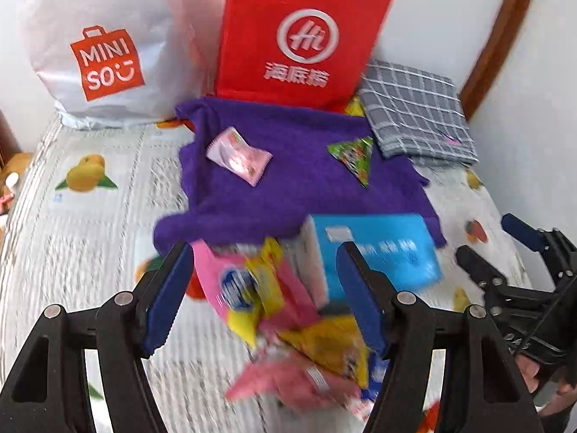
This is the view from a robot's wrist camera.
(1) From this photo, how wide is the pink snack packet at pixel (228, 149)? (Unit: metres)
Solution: 0.041 metres
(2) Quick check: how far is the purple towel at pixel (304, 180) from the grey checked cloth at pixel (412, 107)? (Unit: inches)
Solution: 12.3 inches
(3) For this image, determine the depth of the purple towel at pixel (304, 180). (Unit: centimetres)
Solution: 35.3 centimetres
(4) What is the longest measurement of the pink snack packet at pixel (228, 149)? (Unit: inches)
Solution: 3.0 inches
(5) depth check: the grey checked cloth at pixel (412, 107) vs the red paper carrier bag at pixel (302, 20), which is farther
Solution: The grey checked cloth
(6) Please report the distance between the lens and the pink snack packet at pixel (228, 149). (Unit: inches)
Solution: 13.0 inches
